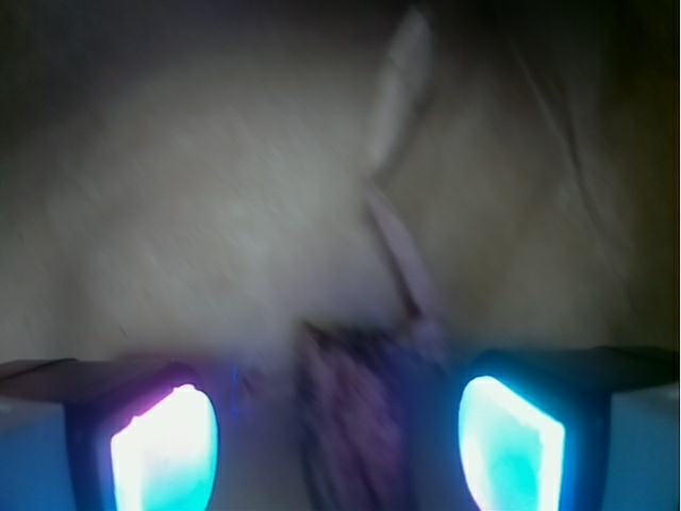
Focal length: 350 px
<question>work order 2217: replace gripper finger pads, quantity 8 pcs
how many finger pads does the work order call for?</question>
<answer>8 pcs</answer>
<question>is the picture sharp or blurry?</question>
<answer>pretty blurry and dim</answer>
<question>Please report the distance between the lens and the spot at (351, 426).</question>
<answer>3.1in</answer>
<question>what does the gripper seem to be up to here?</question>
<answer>it looks like it's lining up with a dark, blurry object between its fingers, though the exact task isn't clear.</answer>
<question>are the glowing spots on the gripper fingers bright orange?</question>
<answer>no, they're mostly cyan and white</answer>
